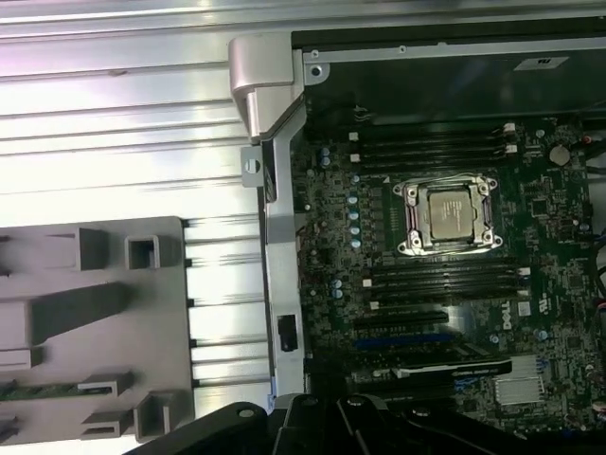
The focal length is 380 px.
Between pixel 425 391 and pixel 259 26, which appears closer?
pixel 425 391

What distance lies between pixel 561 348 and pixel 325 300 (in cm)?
23.3

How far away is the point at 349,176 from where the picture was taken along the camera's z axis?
360 mm

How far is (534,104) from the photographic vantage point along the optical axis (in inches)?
13.15

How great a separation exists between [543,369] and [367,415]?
33.6 cm

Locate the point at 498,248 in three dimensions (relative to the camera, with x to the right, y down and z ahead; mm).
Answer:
(191, 15, 361)

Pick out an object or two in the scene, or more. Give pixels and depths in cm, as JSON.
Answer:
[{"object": "fixture", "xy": [95, 313], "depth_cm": 31.6}, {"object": "processor socket", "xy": [450, 213], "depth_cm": 35.4}]

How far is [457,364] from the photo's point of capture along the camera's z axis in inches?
11.29

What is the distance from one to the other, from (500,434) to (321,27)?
0.388 meters

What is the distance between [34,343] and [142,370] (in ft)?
0.482

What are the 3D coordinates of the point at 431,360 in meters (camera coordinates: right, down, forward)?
(0.103, 0.101, 0.296)

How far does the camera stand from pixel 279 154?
8.81 inches

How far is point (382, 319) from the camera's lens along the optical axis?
0.354m

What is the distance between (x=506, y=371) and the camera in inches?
11.41

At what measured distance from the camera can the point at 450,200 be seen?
0.354 m

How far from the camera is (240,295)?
0.371 metres

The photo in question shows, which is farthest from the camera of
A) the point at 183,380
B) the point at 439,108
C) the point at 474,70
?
the point at 183,380

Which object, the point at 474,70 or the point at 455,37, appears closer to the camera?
the point at 455,37
